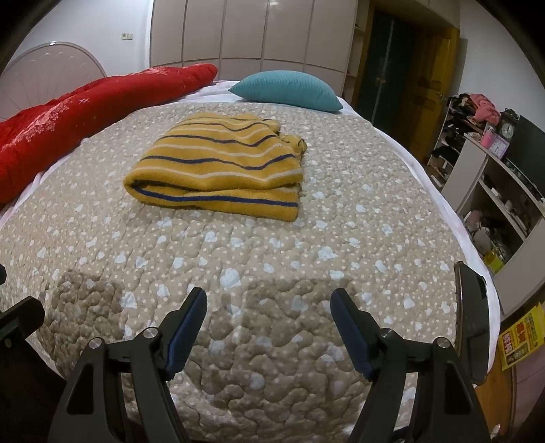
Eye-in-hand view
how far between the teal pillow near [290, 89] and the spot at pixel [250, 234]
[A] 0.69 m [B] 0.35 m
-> [A] 0.69 m
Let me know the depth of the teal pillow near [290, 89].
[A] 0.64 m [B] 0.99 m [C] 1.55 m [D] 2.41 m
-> [A] 0.64 m
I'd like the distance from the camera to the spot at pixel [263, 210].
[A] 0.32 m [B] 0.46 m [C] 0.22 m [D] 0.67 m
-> [C] 0.22 m
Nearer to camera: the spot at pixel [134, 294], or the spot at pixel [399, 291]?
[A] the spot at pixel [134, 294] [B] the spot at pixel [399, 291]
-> [A] the spot at pixel [134, 294]
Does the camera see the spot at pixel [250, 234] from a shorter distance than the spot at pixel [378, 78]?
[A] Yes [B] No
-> [A] Yes
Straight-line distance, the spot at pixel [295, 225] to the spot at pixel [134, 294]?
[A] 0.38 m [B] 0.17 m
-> [B] 0.17 m
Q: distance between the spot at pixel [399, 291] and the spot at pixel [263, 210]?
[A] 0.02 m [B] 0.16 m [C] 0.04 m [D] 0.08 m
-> [B] 0.16 m
